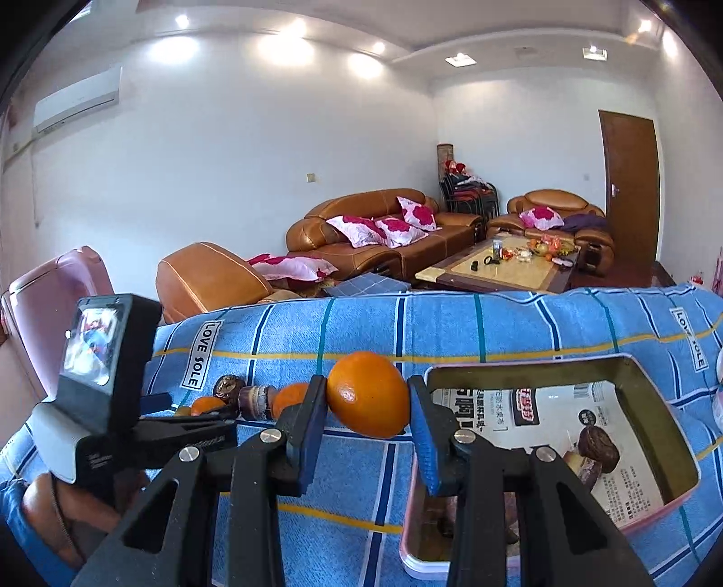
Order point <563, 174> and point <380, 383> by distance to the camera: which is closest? Point <380, 383>
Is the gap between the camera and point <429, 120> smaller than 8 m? Yes
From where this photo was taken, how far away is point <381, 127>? ~2.88 m
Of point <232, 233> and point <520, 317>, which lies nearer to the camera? Point <520, 317>
